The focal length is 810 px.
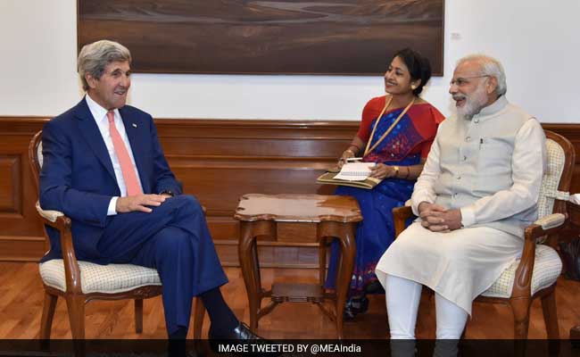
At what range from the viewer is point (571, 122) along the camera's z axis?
5180 mm

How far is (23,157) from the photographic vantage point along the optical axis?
17.7 ft

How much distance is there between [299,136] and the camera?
17.3 feet

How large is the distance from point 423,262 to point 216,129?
2233mm

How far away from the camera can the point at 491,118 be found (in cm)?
366

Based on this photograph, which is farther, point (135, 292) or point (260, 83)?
point (260, 83)

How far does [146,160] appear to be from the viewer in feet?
12.3

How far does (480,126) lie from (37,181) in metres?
2.01

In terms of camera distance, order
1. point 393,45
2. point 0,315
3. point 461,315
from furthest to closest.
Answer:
point 393,45
point 0,315
point 461,315

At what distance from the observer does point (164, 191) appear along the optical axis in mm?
3744

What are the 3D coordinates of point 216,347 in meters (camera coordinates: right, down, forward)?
(-0.32, 0.73, 3.48)

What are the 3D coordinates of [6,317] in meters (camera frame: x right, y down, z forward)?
(-1.46, 0.72, 4.19)

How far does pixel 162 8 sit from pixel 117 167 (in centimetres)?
175

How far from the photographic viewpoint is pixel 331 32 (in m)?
5.07

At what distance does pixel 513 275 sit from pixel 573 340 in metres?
0.77

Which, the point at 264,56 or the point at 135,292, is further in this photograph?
the point at 264,56

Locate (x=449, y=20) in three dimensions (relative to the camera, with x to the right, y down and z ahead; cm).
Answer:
(100, -99, 509)

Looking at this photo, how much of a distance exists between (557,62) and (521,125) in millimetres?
1767

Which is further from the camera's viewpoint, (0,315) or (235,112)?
(235,112)

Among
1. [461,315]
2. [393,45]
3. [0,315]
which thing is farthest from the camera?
[393,45]

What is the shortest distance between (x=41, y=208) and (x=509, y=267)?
2004 millimetres

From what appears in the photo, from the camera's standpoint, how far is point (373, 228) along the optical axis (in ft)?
13.8

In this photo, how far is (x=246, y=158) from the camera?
5.33m
